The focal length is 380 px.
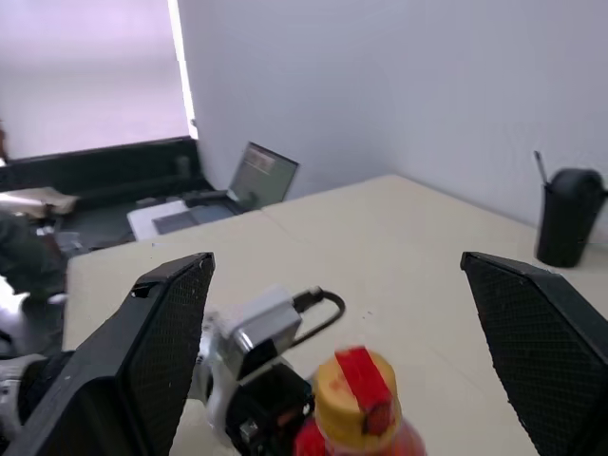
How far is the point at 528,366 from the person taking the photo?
7.5 cm

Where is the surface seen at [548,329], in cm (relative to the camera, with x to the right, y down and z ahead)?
(4.5, 1.9, 6.9)

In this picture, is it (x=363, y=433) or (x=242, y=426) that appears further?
(x=242, y=426)

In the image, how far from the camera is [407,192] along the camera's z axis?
0.832m

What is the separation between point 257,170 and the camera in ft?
3.351

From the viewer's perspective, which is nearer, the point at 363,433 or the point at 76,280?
the point at 363,433

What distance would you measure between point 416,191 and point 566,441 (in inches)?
31.61

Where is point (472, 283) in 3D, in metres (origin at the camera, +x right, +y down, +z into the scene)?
(0.044, 0.015, 0.100)

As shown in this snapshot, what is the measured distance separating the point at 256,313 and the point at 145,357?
0.583 feet

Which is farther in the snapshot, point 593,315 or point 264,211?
point 264,211

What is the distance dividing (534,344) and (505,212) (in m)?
0.735

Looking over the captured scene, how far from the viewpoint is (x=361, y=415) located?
14.1 cm

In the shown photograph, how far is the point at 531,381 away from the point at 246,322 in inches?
7.07

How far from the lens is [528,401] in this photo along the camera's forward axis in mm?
75

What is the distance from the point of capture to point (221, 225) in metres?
0.741

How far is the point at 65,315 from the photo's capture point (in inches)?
21.15

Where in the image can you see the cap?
(351, 391)

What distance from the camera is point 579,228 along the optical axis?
0.536m
